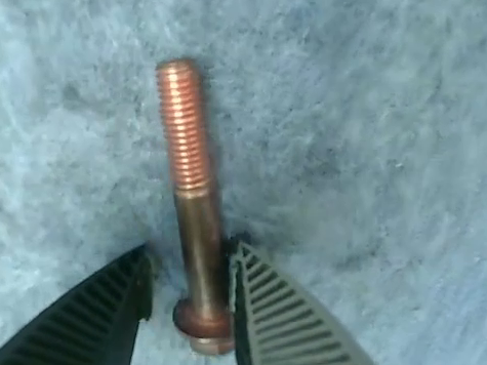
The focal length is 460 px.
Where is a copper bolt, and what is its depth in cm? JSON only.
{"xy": [194, 195], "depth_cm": 11.0}
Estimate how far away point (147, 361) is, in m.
0.138
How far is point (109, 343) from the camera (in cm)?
9.1
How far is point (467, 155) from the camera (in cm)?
13.9
